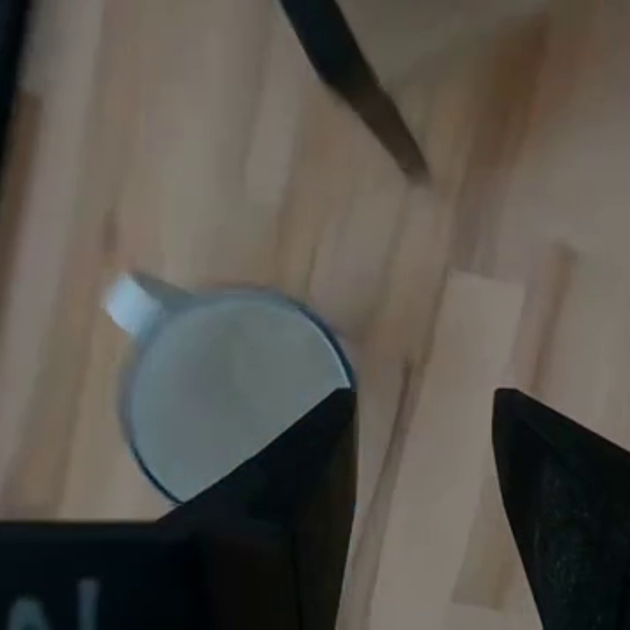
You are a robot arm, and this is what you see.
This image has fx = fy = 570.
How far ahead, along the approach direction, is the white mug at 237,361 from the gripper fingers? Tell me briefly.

7.8 centimeters.

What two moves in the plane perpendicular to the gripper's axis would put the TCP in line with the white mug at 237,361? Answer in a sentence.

Go 6.0 centimeters left and 2.3 centimeters down.

